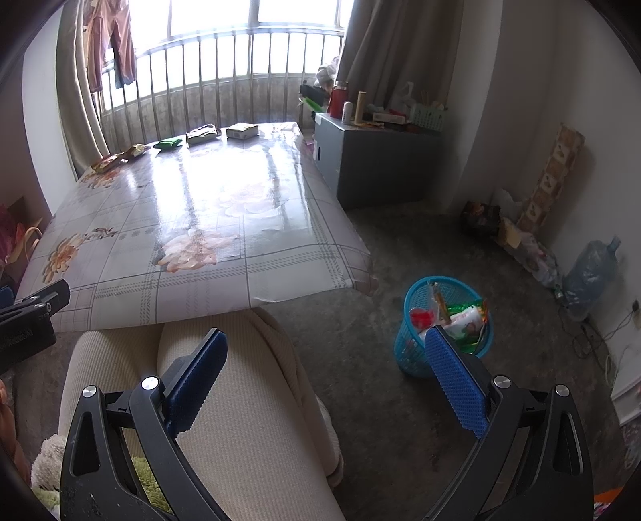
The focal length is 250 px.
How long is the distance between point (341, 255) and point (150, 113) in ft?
7.776

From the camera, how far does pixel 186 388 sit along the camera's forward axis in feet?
0.223

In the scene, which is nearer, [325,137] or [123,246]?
[123,246]

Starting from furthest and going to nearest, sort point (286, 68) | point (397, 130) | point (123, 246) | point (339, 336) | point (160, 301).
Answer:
point (286, 68) > point (397, 130) > point (339, 336) > point (123, 246) > point (160, 301)

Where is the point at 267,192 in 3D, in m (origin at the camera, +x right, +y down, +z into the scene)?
(-0.087, -0.104, 0.345)

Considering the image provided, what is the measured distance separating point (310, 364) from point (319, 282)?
1.599ft

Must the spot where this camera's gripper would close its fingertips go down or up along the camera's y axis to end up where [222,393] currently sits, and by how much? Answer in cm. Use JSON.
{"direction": "down", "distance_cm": 7.3}

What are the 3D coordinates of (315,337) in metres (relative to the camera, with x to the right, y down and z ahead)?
(-0.033, 0.217, 0.705)

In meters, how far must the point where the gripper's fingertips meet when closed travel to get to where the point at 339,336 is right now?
0.612

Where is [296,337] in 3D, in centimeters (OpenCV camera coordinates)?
(-8.8, 21.7, 70.1)

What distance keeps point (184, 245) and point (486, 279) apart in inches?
42.93

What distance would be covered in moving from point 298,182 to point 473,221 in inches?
40.95

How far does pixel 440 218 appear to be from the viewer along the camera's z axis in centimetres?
120.8

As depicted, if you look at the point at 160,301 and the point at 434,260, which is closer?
the point at 160,301

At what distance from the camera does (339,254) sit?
0.266m

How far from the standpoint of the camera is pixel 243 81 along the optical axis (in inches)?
61.97

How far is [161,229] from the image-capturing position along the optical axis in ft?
0.905

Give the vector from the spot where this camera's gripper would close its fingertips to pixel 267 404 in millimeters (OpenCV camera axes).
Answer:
(-55, 89, 62)

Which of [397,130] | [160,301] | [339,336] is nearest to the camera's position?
[160,301]

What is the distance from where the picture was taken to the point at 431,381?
61.6 centimetres

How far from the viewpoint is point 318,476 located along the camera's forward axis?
6.76 inches

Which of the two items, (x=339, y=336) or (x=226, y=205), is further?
(x=339, y=336)

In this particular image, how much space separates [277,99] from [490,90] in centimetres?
170.7

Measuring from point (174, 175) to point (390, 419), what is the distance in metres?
0.757

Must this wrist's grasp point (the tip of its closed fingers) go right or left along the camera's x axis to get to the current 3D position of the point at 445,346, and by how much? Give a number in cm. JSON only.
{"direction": "right", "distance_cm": 4.8}

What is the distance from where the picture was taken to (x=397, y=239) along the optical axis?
1.049 m

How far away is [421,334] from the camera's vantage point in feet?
1.829
